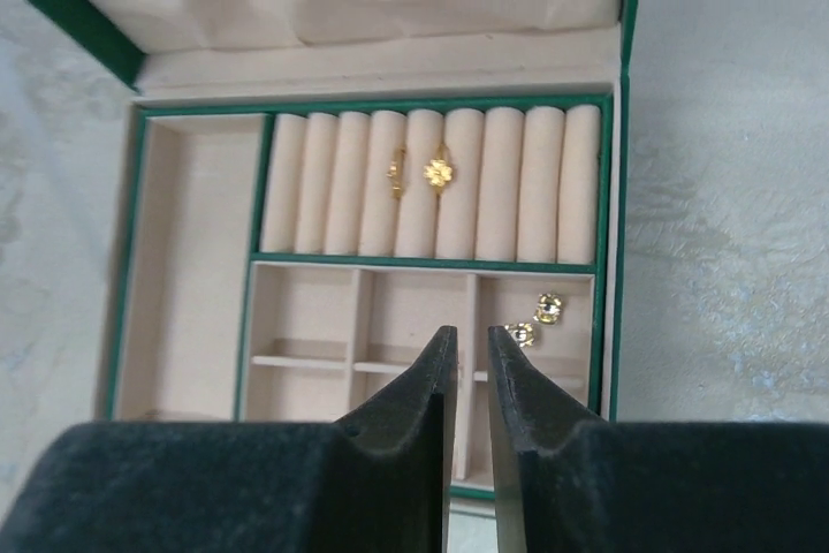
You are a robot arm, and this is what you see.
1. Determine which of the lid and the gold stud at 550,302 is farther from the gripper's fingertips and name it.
The lid.
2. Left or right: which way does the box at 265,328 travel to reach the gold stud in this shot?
Right.
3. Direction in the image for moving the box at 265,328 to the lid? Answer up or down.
Up.
